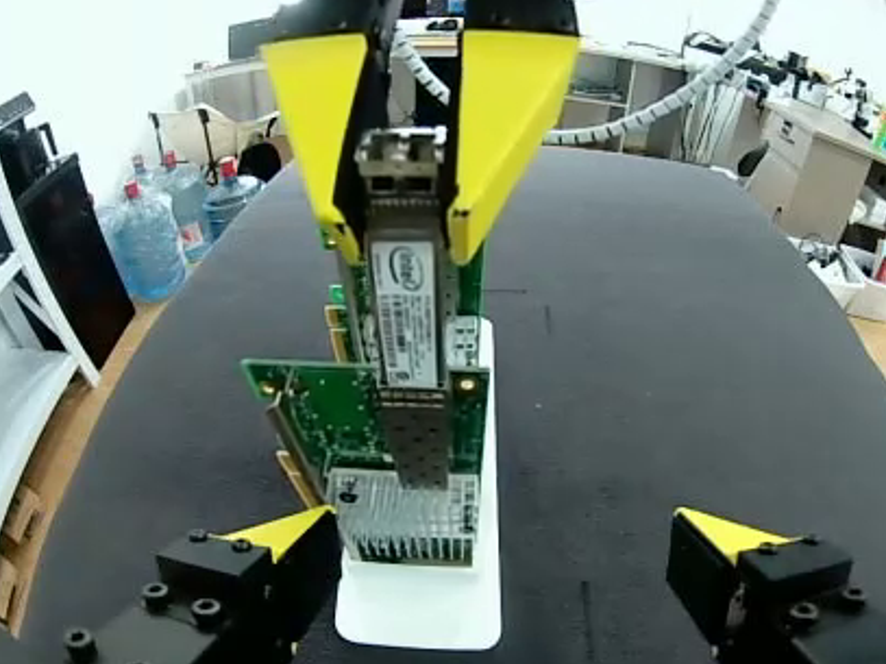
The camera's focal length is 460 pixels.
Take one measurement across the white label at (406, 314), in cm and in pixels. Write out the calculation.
Actual size ~ 1.2 cm
Opposite edges: (377, 317), (434, 313)
Size in pixels = sqrt((434 - 377)**2 + (317 - 313)**2) = 57 px
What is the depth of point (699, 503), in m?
0.247
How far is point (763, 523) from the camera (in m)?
0.235
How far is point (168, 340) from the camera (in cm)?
31.0
